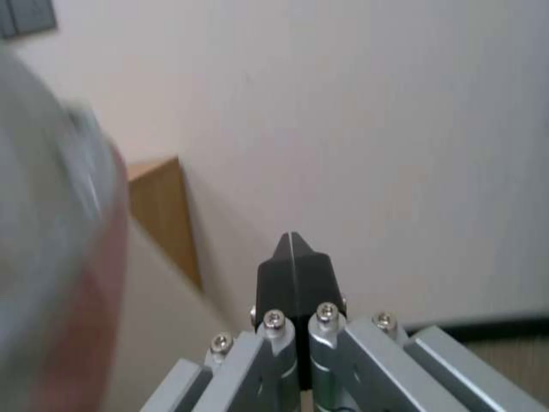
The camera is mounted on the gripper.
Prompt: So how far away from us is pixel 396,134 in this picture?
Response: Approx. 0.588 m.

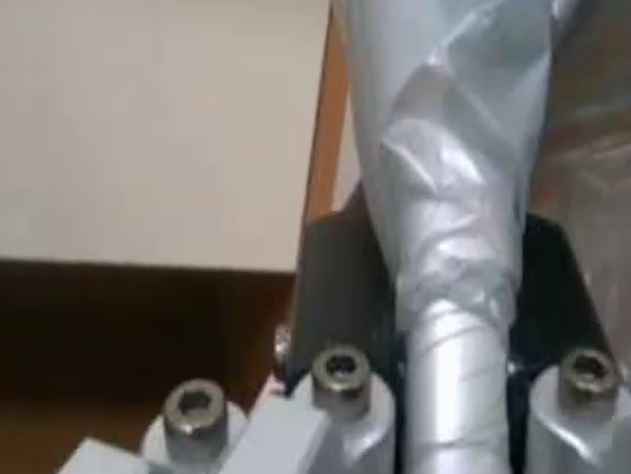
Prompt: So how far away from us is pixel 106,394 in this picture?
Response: Approx. 0.577 m.

